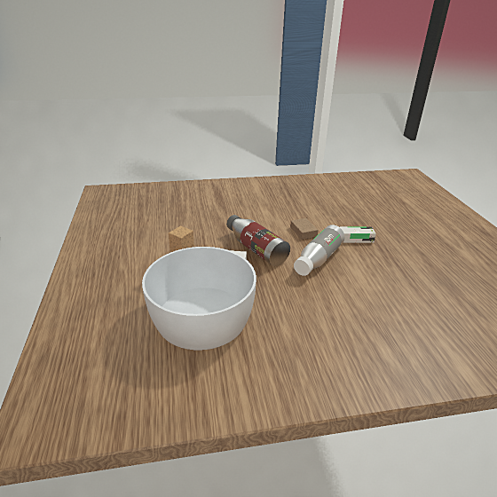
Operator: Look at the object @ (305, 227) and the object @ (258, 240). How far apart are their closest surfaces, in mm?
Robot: around 67 mm
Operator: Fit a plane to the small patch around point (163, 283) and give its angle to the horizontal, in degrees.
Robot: around 80°
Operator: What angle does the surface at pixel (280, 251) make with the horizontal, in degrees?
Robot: around 90°
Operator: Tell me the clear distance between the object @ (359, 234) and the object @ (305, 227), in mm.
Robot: around 42 mm
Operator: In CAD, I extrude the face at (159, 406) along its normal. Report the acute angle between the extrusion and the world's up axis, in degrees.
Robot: around 0°
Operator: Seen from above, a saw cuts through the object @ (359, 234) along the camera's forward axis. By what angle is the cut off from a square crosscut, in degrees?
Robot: around 2°
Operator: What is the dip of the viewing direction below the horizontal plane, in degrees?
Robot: around 33°
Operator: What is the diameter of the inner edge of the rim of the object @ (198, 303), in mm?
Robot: around 151 mm
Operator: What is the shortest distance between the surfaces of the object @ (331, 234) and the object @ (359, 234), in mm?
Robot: around 15 mm
